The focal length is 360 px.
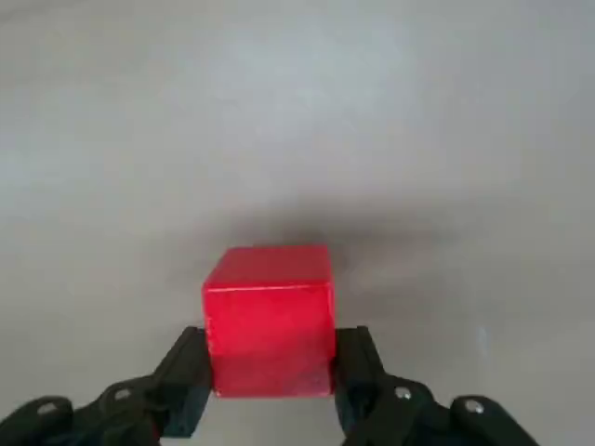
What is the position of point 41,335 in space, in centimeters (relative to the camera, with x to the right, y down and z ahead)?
(-15.7, 6.6, 21.6)

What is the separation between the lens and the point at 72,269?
20.7 cm

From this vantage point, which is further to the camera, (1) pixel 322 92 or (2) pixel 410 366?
(2) pixel 410 366

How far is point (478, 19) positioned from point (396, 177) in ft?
0.279

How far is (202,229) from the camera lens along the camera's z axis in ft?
0.653

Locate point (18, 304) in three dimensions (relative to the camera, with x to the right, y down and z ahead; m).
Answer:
(-0.169, 0.046, 0.213)

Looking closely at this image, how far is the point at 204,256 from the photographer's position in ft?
0.662

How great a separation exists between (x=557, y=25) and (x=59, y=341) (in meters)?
0.321

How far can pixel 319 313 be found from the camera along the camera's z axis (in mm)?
119

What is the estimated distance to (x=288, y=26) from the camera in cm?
17.8

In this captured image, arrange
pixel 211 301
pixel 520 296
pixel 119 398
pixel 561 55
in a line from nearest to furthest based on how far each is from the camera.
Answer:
1. pixel 119 398
2. pixel 211 301
3. pixel 561 55
4. pixel 520 296

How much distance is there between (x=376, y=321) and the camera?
204mm

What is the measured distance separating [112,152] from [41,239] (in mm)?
68

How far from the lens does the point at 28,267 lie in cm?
20.8

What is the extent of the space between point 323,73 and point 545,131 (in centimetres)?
11.7

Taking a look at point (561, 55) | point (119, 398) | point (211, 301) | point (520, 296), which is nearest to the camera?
point (119, 398)

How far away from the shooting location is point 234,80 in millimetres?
184

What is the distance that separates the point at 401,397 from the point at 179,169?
6.07 inches

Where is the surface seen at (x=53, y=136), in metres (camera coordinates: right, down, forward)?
(-0.134, -0.049, 0.193)

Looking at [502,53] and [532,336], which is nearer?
[502,53]

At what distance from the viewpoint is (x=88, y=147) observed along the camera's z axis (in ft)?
0.635

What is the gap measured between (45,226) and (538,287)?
27.9 cm

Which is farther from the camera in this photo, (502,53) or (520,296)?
(520,296)
